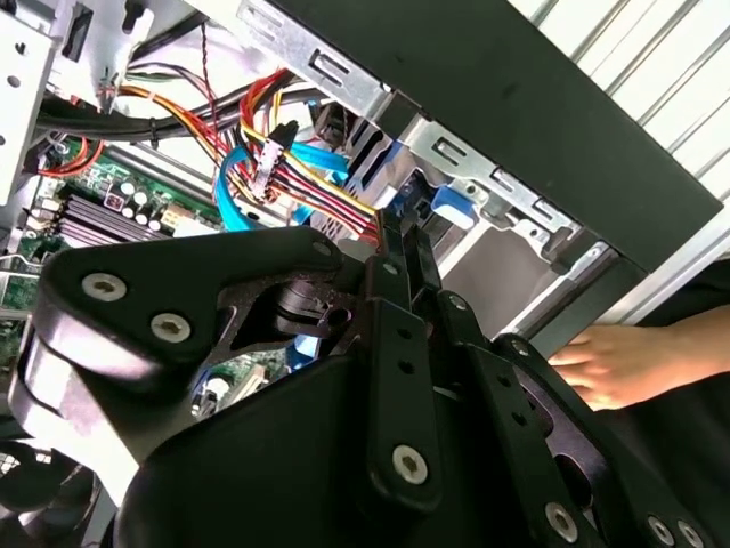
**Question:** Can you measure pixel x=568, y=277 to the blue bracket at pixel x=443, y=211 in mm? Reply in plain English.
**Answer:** The vector from pixel x=568, y=277 to the blue bracket at pixel x=443, y=211 has a length of 64 millimetres.

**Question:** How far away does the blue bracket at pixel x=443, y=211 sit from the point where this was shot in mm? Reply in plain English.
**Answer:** Judging by eye, the blue bracket at pixel x=443, y=211 is 168 millimetres from the camera.

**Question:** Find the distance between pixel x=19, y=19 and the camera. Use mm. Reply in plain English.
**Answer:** The distance from the camera to pixel x=19, y=19 is 120 millimetres.

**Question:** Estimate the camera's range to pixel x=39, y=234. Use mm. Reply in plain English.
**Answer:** The range from the camera to pixel x=39, y=234 is 307 millimetres.

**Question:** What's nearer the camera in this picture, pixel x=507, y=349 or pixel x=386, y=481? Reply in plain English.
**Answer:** Between pixel x=507, y=349 and pixel x=386, y=481, the one closer to the camera is pixel x=386, y=481.

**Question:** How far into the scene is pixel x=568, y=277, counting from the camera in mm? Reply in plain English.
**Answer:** From where the picture was taken, pixel x=568, y=277 is about 187 millimetres away.

